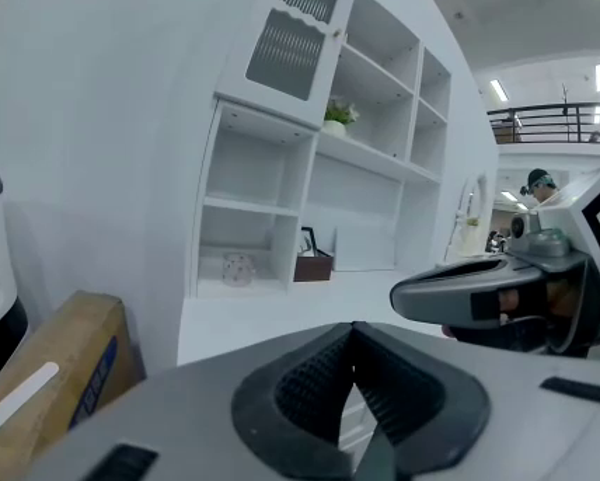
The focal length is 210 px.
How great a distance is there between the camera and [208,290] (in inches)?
23.16

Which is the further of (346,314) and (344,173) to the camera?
(344,173)

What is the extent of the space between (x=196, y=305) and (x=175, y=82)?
2.277 ft

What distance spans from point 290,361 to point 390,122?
3.201ft

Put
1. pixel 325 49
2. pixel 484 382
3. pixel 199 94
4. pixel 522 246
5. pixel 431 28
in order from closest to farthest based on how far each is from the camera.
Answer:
pixel 484 382
pixel 522 246
pixel 325 49
pixel 199 94
pixel 431 28

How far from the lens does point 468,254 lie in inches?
56.00

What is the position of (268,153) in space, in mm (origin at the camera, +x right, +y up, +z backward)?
(-125, 319, -754)

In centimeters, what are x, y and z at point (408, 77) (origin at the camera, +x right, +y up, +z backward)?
(44.6, 70.9, -67.5)

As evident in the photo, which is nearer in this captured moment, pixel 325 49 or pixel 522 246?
pixel 522 246

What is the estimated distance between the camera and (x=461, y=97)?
1.150 m

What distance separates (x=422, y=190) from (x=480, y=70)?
194.29 inches

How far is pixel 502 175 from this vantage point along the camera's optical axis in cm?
315.1

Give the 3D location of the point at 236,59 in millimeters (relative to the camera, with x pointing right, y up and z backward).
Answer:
(-180, 434, -417)

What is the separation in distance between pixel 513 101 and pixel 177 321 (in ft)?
20.500

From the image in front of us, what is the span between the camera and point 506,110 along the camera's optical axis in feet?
8.729

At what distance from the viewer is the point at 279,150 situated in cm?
76.5

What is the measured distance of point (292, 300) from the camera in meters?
0.623

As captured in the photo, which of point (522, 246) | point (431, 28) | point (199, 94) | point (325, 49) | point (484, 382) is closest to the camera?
point (484, 382)

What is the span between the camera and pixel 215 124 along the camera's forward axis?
463 millimetres

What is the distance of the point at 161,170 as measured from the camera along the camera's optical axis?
2.096 ft

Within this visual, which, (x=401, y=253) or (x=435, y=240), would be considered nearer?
(x=435, y=240)

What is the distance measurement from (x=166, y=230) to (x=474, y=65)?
5752 mm

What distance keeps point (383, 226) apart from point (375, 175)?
0.930 ft
